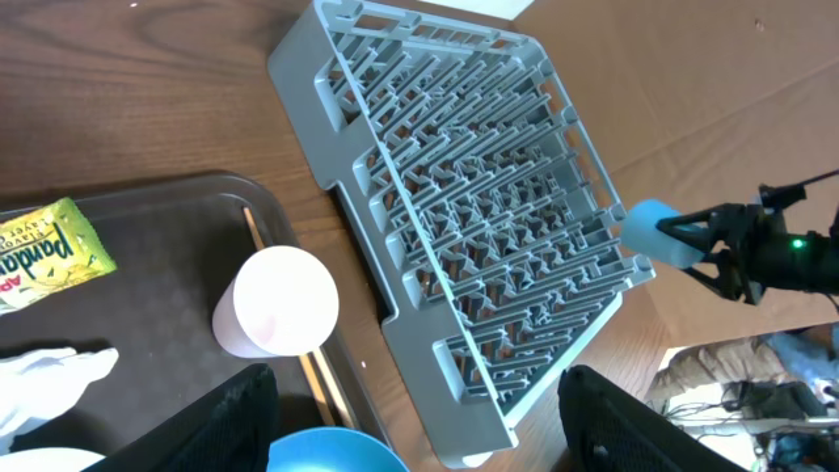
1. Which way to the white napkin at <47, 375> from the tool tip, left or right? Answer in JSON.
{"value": "left"}
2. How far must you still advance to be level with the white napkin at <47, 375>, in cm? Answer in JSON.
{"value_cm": 11.2}
